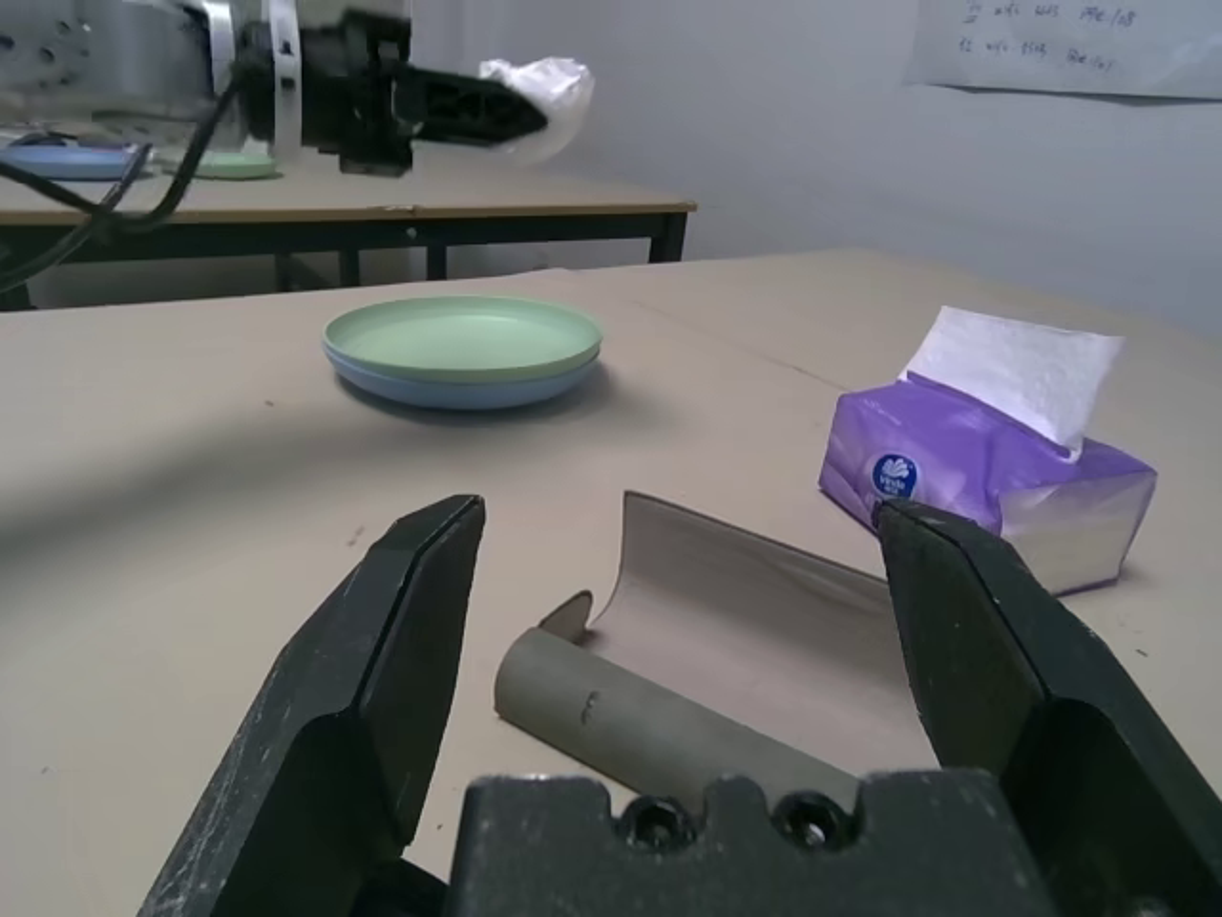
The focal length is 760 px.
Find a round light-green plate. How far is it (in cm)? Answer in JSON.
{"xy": [434, 339], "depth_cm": 56.1}
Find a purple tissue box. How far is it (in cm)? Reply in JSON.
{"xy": [919, 440], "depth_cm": 36.0}
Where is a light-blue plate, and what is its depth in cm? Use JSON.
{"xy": [443, 396], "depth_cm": 44.8}
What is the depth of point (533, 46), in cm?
221.3
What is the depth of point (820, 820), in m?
0.060
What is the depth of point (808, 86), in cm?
160.9
